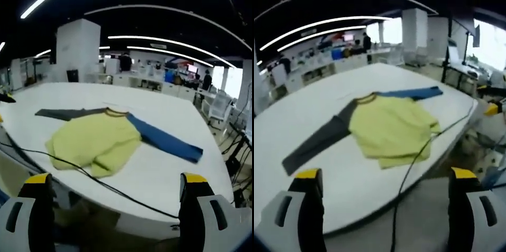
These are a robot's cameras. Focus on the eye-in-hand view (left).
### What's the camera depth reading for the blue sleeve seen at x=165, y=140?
0.43m

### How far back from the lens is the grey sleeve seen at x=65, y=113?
0.57m

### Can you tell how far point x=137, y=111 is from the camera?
0.67m

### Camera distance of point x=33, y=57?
3.59m

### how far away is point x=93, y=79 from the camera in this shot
3.14m

